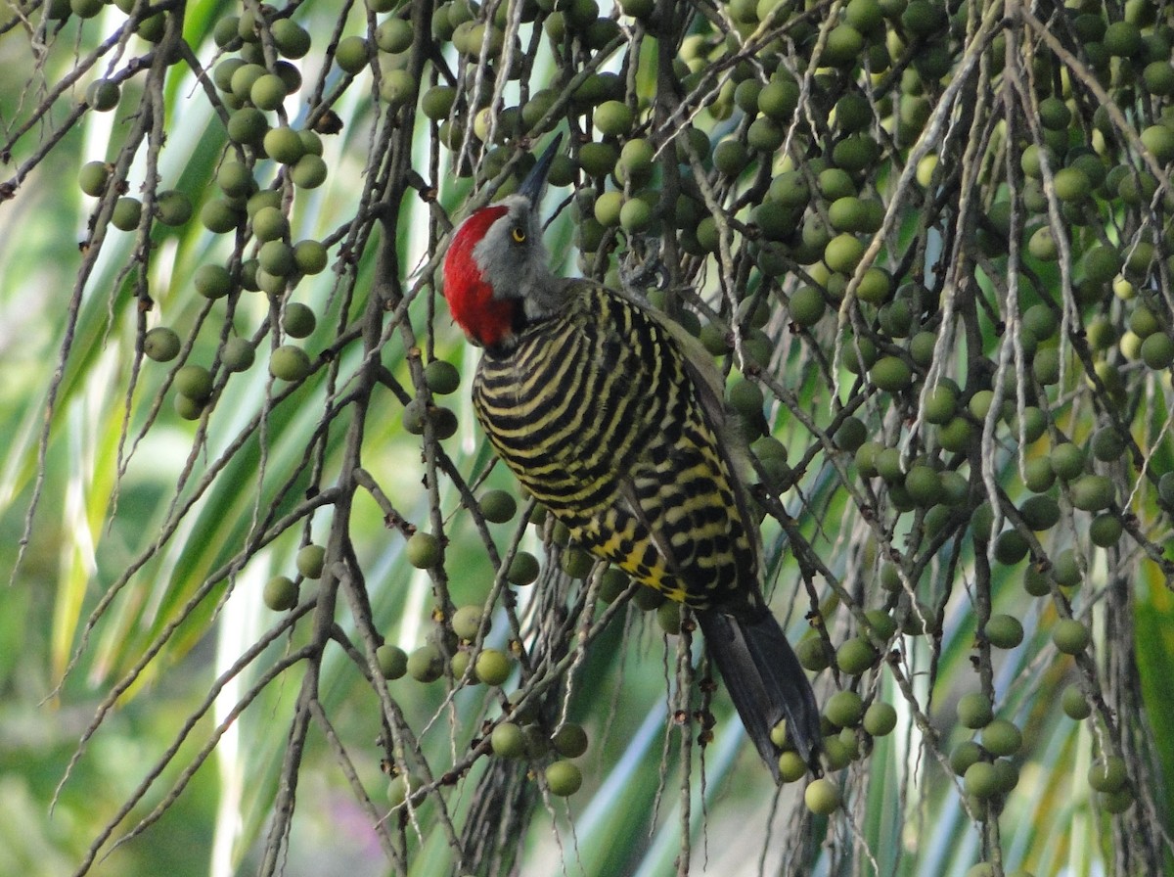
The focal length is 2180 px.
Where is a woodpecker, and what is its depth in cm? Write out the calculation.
Location: (622, 448)
Opposite edges: (472, 213), (815, 772)
Size in pixels = sqrt((815 - 472)^2 + (772 - 213)^2) = 656 px
Physical size ≈ 21.3 cm
Depth = focal length * physical size / size in pixels = 2180 * 21.3 / 656 = 70.8 cm
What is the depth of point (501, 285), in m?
0.786
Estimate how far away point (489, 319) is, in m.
0.773
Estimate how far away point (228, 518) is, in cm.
75.4
